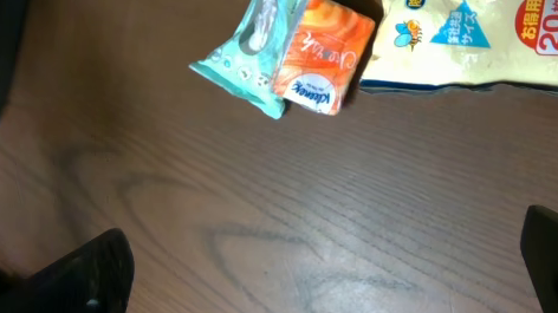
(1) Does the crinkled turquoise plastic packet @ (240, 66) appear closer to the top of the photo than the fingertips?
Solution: Yep.
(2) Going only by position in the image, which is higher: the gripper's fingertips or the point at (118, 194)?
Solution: The point at (118, 194).
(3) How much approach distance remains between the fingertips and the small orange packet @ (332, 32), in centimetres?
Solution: 18.4 cm.
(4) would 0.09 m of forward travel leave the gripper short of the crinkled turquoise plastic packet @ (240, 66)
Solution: Yep.
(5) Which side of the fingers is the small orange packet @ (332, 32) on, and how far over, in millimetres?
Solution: 11 mm right.
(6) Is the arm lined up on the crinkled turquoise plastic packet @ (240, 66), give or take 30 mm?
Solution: Nope.
